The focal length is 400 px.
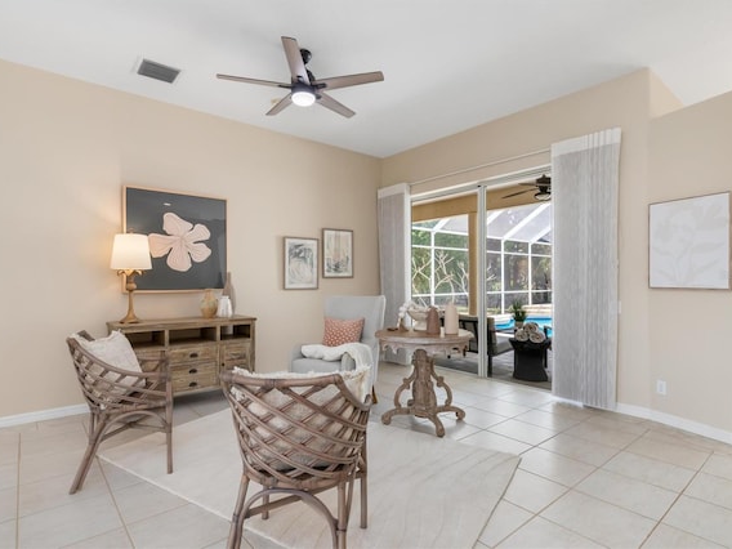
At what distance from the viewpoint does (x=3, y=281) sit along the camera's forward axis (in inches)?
130

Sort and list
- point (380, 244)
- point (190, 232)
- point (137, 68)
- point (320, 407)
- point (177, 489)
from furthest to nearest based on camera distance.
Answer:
1. point (380, 244)
2. point (190, 232)
3. point (137, 68)
4. point (177, 489)
5. point (320, 407)

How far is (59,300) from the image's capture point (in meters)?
3.56

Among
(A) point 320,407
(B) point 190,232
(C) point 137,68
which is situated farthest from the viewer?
(B) point 190,232

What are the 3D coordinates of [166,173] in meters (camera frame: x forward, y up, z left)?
(4.18, 1.06, 2.10)

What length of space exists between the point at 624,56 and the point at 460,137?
1983mm

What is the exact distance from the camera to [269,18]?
281cm

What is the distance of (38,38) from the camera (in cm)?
301

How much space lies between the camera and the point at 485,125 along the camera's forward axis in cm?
485

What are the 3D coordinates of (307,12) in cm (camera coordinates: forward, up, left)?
(274, 179, 40)

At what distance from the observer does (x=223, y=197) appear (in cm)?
455

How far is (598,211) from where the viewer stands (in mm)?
3811

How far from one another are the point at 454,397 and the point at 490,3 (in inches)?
135

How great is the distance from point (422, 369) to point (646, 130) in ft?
9.33

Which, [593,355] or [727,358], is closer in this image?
[727,358]

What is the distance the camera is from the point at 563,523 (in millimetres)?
2061

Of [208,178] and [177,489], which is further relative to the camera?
[208,178]

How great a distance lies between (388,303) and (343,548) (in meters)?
4.41

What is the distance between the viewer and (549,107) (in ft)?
13.9

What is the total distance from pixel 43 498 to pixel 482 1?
4042 millimetres

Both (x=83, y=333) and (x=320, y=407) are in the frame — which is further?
(x=83, y=333)

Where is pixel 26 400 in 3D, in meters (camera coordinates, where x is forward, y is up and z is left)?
(3.41, -1.09, 2.94)

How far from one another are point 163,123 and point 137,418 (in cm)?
302
